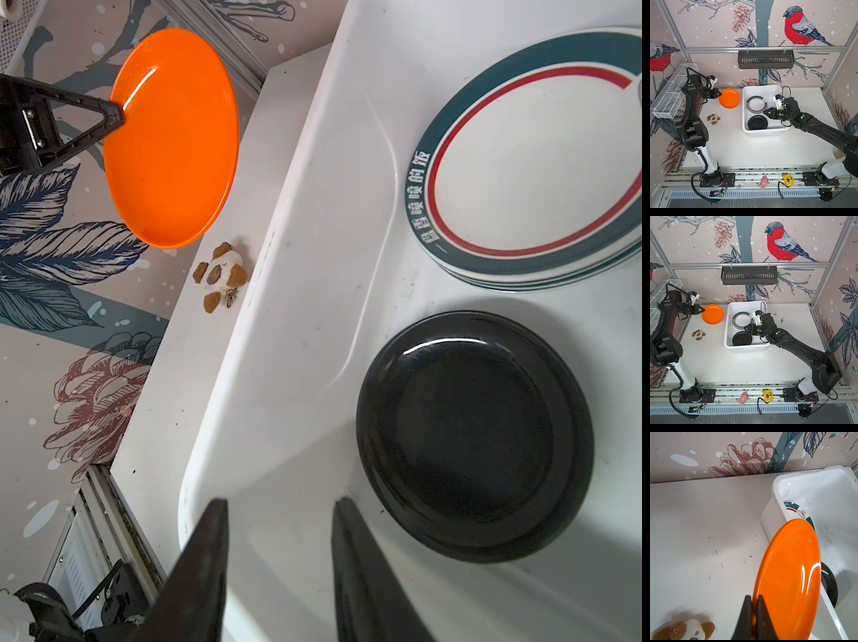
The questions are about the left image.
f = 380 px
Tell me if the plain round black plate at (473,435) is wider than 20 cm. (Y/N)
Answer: N
